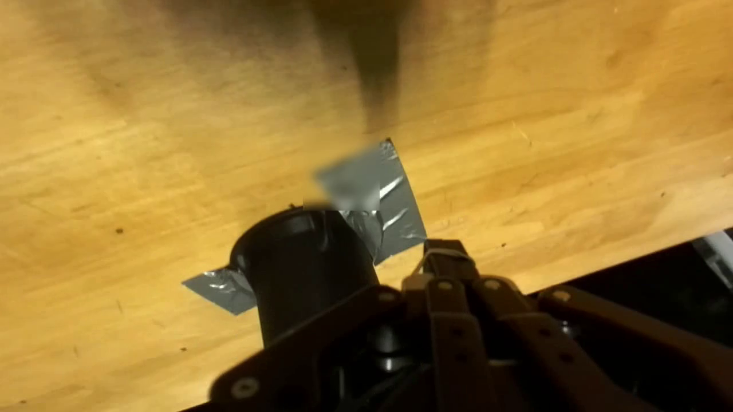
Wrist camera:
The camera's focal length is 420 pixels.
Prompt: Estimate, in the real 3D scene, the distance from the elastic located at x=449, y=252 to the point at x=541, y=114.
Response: 13.6 cm

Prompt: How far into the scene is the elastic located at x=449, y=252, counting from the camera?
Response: Around 15.4 cm.

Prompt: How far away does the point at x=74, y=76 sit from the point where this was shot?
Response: It's about 15.3 cm away.

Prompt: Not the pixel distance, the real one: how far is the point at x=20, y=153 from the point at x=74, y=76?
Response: Straight line: 4.6 cm.

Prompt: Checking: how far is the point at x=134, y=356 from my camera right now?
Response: Its depth is about 33.6 cm.

